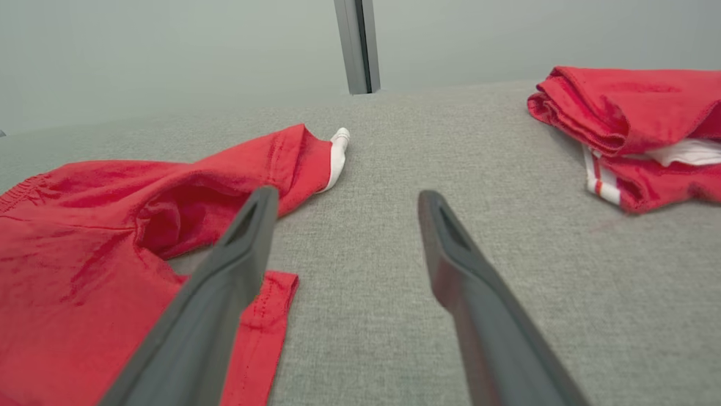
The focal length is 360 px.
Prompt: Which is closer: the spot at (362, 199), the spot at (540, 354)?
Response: the spot at (540, 354)

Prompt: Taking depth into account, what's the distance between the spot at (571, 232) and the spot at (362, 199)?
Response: 12.5 centimeters

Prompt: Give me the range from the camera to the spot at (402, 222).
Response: 22.5 centimeters

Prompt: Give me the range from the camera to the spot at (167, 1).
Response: 63.4 centimeters

